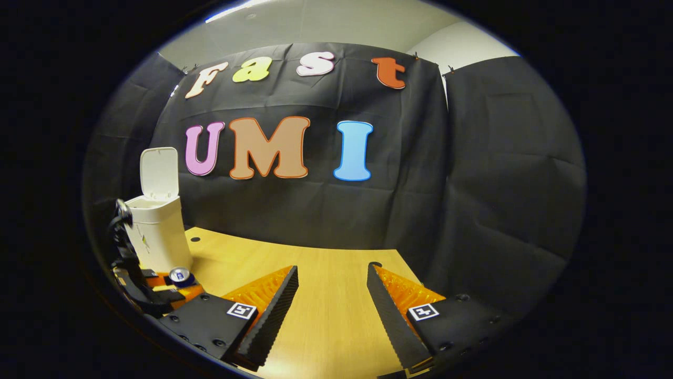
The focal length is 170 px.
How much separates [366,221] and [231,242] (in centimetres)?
61.3

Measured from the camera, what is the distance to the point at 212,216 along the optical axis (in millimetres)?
703

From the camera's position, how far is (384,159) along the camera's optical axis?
2.224ft

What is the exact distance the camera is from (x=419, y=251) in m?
0.766

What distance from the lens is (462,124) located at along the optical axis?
58.8 cm

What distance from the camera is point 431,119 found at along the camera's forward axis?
644 millimetres

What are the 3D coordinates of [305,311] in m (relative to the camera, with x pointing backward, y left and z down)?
(-0.348, 0.067, 0.295)

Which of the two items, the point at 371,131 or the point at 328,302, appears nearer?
the point at 328,302

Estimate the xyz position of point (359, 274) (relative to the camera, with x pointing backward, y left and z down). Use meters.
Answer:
(-0.540, -0.094, 0.263)

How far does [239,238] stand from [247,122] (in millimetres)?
603

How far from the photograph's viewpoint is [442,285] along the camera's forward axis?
26.02 inches

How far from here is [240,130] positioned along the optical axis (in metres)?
0.622

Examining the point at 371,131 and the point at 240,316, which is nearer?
the point at 240,316

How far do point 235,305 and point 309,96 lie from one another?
0.813 meters

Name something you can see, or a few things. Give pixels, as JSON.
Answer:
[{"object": "can", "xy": [180, 275]}, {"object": "bin", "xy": [158, 237]}]

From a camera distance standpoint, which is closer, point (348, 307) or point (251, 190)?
point (348, 307)

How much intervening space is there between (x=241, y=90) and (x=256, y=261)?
912 millimetres

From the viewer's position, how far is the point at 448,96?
0.625 meters
